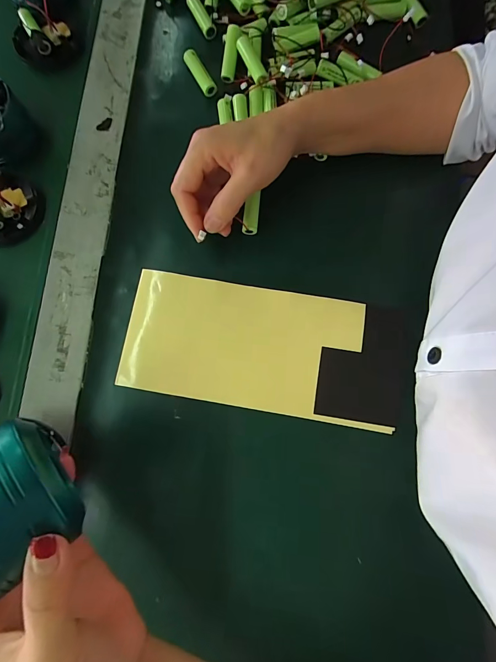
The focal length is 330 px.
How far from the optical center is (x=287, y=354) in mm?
302

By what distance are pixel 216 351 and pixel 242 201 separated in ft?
0.428

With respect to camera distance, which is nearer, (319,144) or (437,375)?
(437,375)

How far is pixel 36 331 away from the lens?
12.02 inches

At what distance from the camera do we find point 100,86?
34.0 centimetres

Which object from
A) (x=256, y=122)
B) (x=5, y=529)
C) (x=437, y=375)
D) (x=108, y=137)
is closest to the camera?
(x=5, y=529)

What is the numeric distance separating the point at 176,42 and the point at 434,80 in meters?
0.271

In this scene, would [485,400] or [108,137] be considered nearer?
[485,400]

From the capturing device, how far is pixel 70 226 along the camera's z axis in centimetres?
31.8

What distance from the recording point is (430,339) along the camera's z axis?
222mm

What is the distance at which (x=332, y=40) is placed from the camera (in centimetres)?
34.6

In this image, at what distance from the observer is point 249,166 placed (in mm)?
254

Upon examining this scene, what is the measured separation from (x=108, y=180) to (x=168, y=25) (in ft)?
0.654

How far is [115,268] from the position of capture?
1.023ft

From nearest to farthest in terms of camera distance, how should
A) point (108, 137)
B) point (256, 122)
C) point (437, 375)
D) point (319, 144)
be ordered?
point (437, 375), point (256, 122), point (319, 144), point (108, 137)

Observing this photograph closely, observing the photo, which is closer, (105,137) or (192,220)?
(192,220)

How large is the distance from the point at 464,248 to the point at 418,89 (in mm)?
163

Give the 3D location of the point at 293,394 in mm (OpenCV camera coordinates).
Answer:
(40, 55, 298)

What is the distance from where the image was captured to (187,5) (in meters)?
0.354

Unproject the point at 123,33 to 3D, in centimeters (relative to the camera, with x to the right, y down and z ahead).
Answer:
(-13.4, -32.1, 34.6)

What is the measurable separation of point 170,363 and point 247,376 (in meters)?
0.069

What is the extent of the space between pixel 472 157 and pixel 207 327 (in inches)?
12.07

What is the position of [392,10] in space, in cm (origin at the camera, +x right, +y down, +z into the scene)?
(15.7, -34.9, 34.7)
